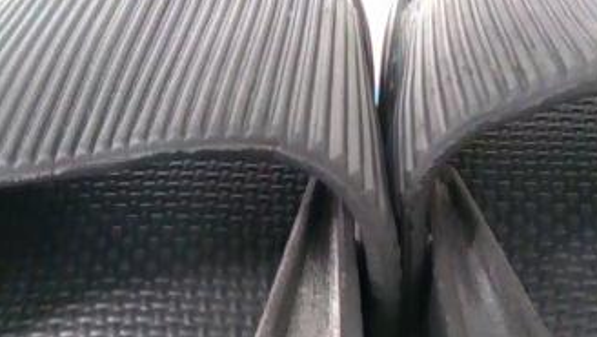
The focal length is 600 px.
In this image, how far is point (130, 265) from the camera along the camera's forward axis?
4.45 inches

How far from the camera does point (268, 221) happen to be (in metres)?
0.113

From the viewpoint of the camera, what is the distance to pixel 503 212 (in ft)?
0.382

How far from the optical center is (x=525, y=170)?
12.0 cm

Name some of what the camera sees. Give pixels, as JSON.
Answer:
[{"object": "black slippers", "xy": [164, 77]}]

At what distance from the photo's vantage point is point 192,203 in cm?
11.9
